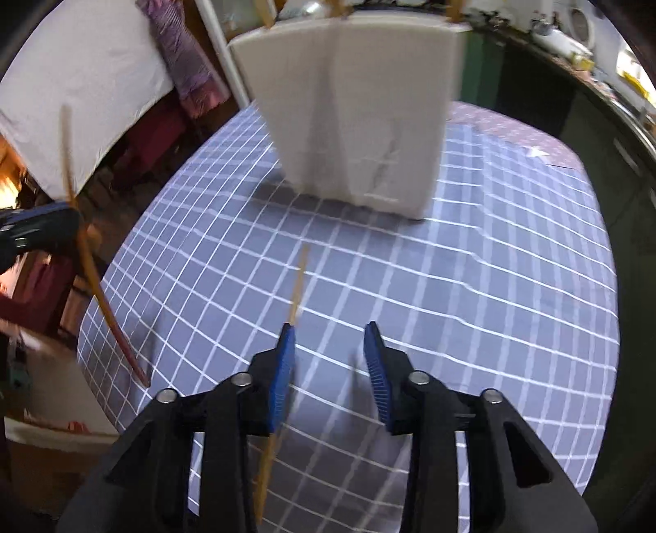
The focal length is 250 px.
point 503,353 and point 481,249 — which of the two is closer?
point 503,353

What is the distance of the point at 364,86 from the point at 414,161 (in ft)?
0.198

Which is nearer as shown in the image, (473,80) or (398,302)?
(398,302)

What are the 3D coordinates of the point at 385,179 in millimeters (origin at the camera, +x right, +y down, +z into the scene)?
(44, -68, 176)

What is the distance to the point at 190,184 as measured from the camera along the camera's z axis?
0.967ft

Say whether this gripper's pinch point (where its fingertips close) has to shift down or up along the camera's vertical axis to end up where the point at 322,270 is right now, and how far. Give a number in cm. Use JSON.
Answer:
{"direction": "up", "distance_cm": 3.7}

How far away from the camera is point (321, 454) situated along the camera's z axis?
0.440ft

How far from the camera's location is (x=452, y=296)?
0.169m

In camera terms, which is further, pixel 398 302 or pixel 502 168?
pixel 502 168

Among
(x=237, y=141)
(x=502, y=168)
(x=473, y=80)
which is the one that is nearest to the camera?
(x=502, y=168)

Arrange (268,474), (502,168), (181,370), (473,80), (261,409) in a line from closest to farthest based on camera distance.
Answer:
(261,409) → (268,474) → (181,370) → (502,168) → (473,80)

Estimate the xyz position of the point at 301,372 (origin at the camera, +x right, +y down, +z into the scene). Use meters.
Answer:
(-0.016, 0.070, 0.163)

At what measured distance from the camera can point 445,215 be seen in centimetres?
20.2

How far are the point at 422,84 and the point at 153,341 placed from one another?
0.285m

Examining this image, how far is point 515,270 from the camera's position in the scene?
167 mm

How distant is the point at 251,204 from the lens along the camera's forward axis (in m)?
0.247

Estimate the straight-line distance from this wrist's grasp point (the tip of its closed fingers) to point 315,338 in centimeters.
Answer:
4.6

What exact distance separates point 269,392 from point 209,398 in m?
0.021

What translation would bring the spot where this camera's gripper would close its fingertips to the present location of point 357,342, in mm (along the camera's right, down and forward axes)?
(20, 13, 38)

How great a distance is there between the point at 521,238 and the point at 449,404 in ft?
0.636

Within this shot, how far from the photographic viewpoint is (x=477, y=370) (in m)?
0.141

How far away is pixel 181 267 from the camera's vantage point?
0.227 metres

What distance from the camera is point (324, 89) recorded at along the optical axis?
124mm

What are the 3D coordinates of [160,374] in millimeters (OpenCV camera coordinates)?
(-147, 93, 176)

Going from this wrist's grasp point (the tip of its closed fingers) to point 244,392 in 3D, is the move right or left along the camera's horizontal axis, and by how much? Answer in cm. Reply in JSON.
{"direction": "left", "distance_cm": 2.8}

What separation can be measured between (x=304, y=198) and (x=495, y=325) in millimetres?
202

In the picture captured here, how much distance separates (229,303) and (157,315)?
0.088 m
